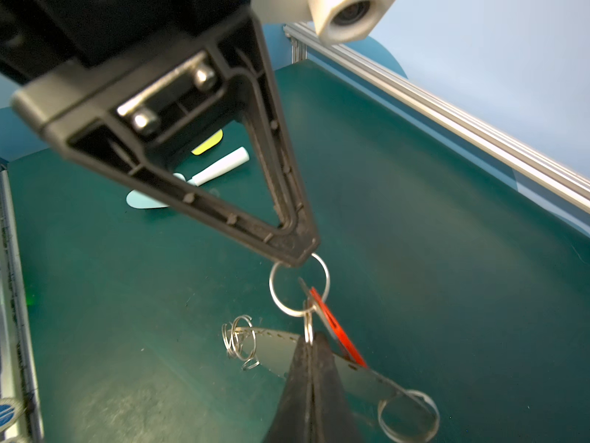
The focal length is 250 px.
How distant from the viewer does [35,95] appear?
6.4 cm

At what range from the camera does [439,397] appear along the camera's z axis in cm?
28.4

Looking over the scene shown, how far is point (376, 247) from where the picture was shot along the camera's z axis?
1.258 feet

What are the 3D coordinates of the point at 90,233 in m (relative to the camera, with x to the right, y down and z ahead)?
(-0.307, 0.015, 0.396)

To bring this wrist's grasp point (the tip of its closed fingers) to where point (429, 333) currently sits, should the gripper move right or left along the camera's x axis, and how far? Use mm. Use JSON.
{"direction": "right", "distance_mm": 168}

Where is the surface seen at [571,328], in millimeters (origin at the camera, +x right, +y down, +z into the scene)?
(367, 133, 319)

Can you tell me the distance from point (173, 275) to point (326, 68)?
2.090 ft

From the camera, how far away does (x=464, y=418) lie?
274 millimetres

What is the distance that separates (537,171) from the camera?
37.7cm

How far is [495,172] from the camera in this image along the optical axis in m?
0.461

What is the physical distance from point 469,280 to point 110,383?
1.532 ft

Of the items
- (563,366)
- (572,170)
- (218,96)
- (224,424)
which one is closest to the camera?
(218,96)

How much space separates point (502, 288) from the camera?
34.7 cm

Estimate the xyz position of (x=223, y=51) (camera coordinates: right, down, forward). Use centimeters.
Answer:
(-2.2, -5.0, 7.6)

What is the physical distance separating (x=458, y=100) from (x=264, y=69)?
53.1 centimetres

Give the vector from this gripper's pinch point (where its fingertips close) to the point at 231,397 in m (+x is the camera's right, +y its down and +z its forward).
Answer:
(-0.072, 0.133, 0.189)

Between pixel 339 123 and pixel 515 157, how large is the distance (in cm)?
33.3

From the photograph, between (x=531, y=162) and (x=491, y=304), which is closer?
(x=491, y=304)

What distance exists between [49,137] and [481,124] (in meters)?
0.555

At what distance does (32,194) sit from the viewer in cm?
43.6

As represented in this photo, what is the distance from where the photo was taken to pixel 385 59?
53.1 centimetres

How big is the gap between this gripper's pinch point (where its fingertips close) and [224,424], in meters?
0.245

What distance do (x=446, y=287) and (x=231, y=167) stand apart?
0.389 meters

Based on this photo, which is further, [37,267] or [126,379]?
[37,267]

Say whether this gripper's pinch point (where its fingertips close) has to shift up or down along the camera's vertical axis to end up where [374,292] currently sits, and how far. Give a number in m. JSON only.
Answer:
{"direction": "down", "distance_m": 0.048}

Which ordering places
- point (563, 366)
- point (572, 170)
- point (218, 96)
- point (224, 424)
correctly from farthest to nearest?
point (572, 170), point (563, 366), point (224, 424), point (218, 96)

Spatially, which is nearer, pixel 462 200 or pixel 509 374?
pixel 509 374
